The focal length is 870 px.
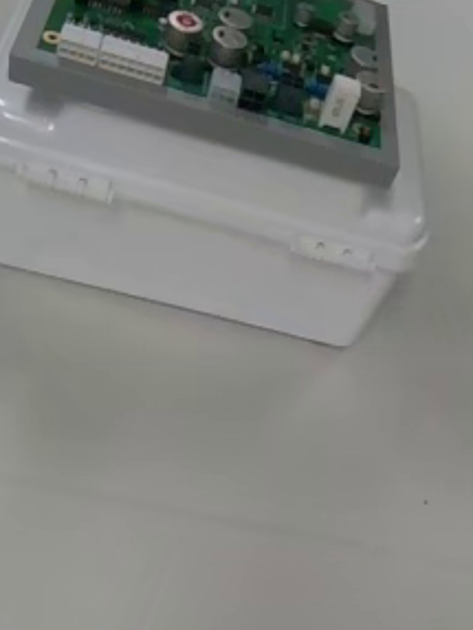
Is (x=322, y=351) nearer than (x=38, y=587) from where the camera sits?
No

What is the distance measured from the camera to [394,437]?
20.59 inches

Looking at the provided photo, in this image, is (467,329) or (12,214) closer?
(12,214)

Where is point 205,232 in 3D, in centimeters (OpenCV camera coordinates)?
(-1.6, -4.4, 48.2)

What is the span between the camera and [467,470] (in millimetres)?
521

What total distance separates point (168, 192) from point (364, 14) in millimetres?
174

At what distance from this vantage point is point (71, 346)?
19.92 inches

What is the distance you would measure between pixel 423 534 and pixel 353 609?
6.9 cm

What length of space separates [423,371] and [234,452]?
0.509 feet

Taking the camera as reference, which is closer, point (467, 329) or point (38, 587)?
point (38, 587)

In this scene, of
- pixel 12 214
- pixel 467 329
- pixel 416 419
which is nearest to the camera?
pixel 12 214

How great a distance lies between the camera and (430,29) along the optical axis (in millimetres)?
882

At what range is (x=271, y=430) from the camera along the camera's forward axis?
50.3 cm

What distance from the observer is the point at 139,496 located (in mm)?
453

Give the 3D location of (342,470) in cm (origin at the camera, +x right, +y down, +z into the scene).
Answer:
(6.2, 9.2, 49.8)

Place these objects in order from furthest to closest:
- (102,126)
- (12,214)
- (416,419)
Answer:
(416,419) > (12,214) > (102,126)

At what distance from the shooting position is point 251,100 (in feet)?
1.425

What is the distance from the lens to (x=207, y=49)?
1.528ft

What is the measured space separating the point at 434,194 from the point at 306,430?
28.0 centimetres

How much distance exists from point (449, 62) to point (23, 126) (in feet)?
1.736

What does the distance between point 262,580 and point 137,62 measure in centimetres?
26.3

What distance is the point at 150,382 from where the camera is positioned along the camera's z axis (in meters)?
0.504

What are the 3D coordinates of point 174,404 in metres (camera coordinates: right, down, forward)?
(-0.035, 0.052, 0.497)
